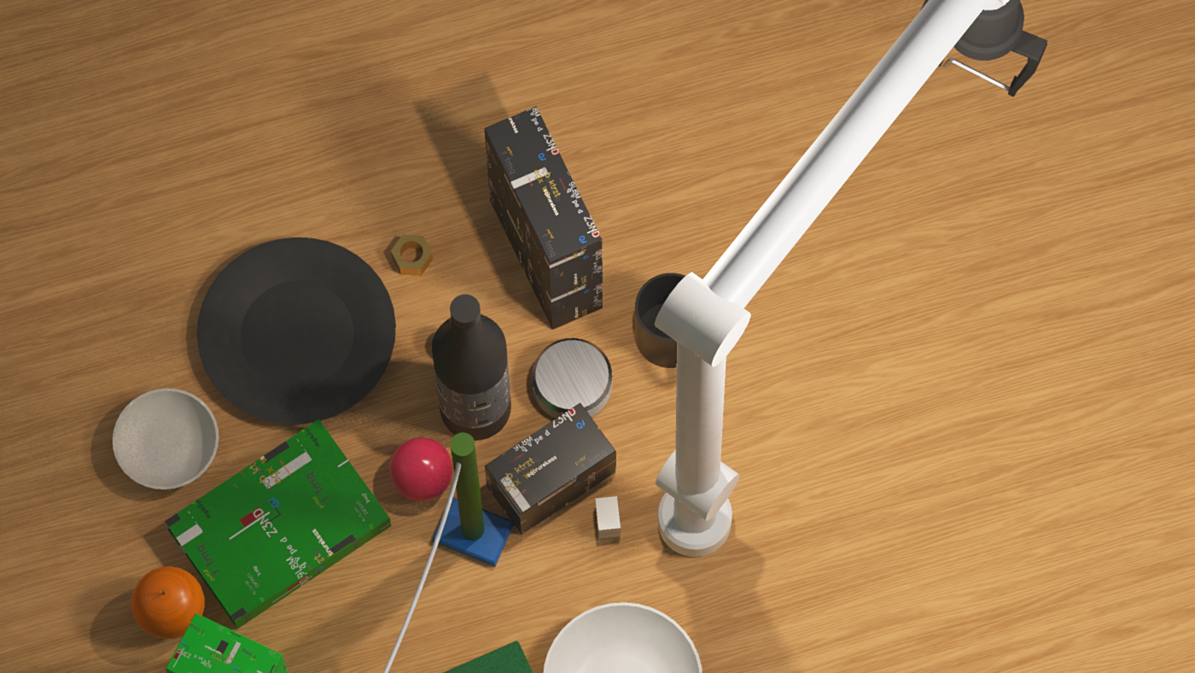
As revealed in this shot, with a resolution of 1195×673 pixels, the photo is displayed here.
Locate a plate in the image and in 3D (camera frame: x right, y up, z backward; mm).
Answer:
(296, 330), at (-321, 6, -4066)

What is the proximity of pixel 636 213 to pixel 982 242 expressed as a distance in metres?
0.373

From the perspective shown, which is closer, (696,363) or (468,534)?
(696,363)

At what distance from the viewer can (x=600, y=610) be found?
3927mm

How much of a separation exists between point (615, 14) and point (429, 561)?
2.408 feet

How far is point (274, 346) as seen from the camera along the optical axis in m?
4.060

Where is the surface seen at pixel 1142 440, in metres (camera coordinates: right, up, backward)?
(0.575, -0.109, -4.025)

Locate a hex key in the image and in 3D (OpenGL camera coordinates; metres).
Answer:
(975,72), at (0.378, 0.265, -3.819)

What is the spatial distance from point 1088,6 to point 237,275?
97.9cm

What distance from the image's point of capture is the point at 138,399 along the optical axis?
4.016 metres

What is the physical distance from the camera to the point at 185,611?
12.809 ft

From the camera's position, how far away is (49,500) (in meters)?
4.008

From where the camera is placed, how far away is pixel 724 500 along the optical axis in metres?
3.866

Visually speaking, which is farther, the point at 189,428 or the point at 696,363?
the point at 189,428

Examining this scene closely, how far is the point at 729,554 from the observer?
156.86 inches

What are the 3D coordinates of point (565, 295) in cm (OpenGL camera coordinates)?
(-3.3, 4.3, -398.8)

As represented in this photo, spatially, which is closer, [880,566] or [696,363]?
[696,363]

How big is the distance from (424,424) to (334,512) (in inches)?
5.61

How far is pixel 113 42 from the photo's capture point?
13.731 ft
